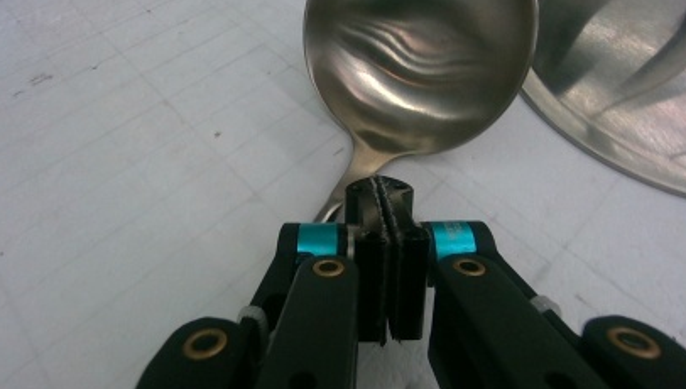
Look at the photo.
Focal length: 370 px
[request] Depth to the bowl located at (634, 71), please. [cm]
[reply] 13.9 centimetres
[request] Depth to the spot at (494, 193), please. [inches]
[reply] 4.7 inches
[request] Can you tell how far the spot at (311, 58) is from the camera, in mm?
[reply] 108 millimetres
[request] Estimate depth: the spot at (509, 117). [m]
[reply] 0.136 metres
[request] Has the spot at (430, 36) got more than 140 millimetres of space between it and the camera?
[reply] nope
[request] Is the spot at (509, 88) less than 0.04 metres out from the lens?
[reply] nope
